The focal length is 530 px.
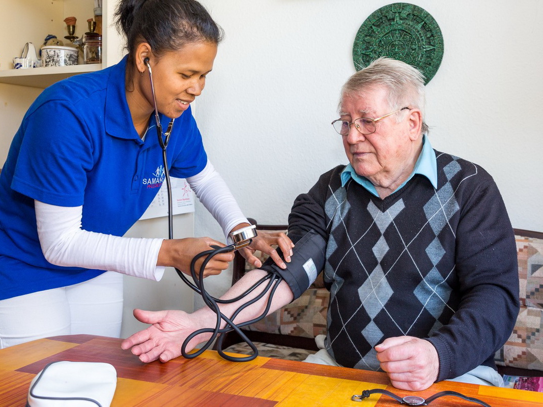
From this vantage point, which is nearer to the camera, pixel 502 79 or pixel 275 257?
pixel 275 257

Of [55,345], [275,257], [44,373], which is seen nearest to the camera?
[44,373]

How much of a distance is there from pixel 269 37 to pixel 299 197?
2.87 ft

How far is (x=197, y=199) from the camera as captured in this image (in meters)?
2.34

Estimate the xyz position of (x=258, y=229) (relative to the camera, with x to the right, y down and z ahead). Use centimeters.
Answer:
(-5, 10, 203)

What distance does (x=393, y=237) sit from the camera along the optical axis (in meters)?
1.32

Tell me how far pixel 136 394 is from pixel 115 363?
148 millimetres

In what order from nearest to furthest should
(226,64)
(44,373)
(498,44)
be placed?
(44,373), (498,44), (226,64)

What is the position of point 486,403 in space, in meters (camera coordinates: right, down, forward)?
(0.33, 0.30, 0.79)

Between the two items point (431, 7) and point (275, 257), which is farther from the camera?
point (431, 7)

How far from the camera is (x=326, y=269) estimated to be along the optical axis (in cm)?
143

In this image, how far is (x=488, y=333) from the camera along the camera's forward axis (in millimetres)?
1063

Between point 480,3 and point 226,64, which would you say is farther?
point 226,64

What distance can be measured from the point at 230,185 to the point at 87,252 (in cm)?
115

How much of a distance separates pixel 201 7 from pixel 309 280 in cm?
72

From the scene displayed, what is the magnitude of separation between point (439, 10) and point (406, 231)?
914 millimetres

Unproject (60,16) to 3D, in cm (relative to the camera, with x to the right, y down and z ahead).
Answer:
(-103, -92, 262)

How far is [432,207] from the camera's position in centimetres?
130

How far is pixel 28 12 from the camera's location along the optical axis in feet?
8.05

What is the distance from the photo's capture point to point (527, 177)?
173cm

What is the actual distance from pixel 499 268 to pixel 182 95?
0.83m

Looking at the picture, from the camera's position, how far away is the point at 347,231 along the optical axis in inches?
54.7

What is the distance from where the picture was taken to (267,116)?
2134 millimetres
